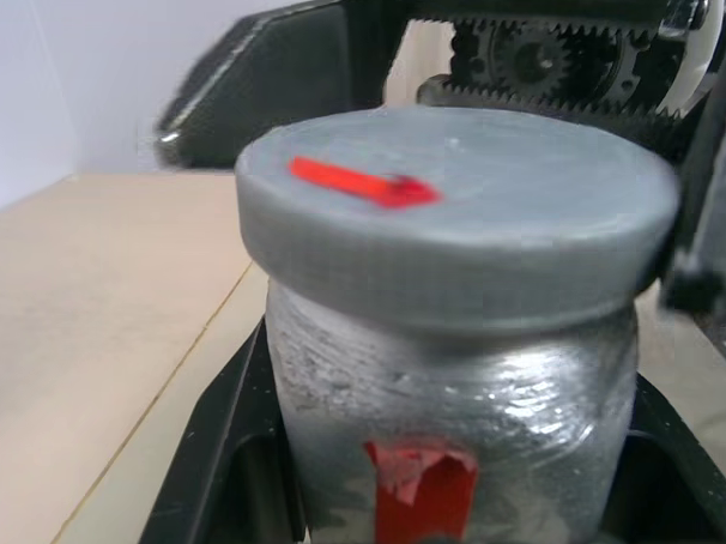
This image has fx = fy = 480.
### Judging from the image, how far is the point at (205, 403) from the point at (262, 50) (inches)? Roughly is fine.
2

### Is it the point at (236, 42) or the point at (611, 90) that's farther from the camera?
point at (611, 90)

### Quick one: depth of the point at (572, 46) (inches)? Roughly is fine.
4

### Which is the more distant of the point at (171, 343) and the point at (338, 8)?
point at (171, 343)

